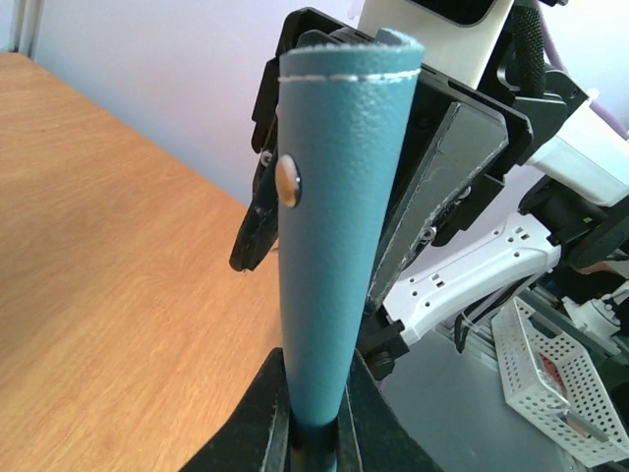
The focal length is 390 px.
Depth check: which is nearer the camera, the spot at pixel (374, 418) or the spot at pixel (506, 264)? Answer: The spot at pixel (374, 418)
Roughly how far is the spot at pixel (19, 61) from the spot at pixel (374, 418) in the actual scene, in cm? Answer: 87.8 centimeters
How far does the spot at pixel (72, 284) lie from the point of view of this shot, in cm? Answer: 42.6 centimeters
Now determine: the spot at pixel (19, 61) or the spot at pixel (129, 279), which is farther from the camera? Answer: The spot at pixel (19, 61)
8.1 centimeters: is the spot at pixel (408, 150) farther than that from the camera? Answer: Yes
